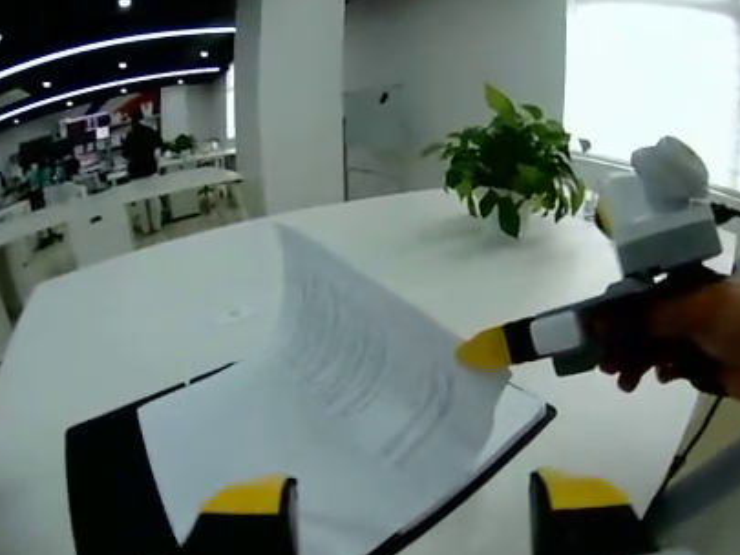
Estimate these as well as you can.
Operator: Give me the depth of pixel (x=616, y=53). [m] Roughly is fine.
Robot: 1.74
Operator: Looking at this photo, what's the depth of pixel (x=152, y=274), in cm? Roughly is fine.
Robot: 78
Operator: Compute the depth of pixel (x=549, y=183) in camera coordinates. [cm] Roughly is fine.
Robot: 79
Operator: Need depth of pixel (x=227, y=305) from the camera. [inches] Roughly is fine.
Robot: 25
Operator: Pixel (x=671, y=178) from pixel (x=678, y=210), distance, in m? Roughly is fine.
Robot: 0.02
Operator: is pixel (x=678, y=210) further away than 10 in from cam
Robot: nope
